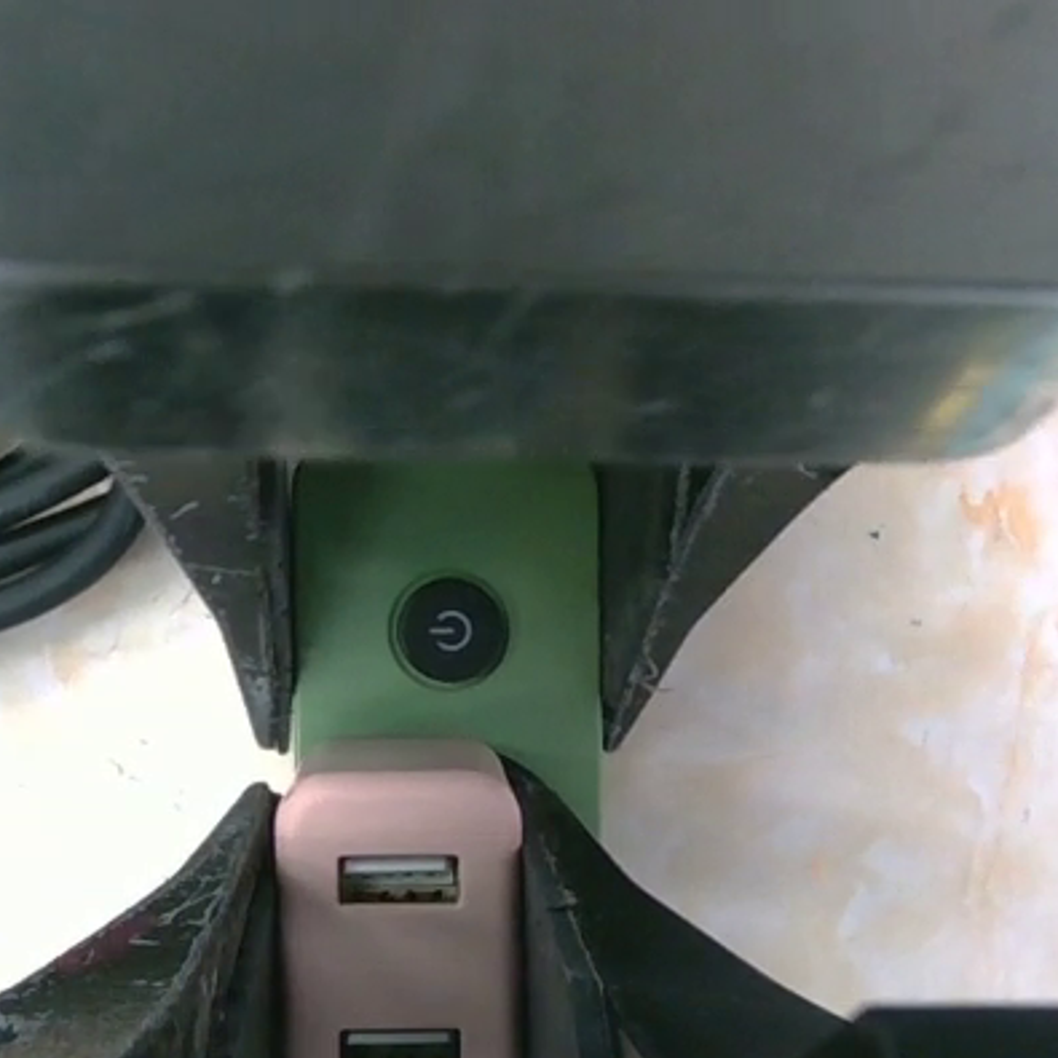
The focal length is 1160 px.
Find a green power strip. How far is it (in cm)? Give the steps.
Location: (403, 523)
Edges: (298, 646), (595, 646)
Apparent size = 595 - 298 = 297 px
True size ≈ 4.2 cm
Distance = focal length × true size / apparent size = 1160 × 4.2 / 297 = 16.4 cm
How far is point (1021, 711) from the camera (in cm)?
20.0
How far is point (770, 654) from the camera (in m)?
0.200
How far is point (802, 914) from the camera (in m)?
0.201
